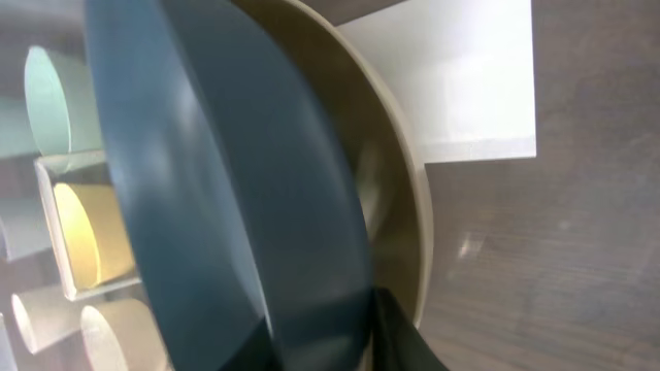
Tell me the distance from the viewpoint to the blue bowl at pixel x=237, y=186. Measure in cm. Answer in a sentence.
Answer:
The distance from the camera to the blue bowl at pixel x=237, y=186 is 6.7 cm.
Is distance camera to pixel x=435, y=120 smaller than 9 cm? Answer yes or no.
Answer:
No
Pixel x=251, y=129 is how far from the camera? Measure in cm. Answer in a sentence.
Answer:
The estimated depth of pixel x=251, y=129 from the camera is 7.2 cm.
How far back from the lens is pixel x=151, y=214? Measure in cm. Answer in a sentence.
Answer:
Along the camera's viewing axis, pixel x=151, y=214 is 18.0 cm out.
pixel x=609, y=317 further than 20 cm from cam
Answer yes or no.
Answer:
No
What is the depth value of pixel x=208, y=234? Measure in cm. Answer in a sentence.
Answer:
Relative to the camera, pixel x=208, y=234 sits at a depth of 17.6 cm.
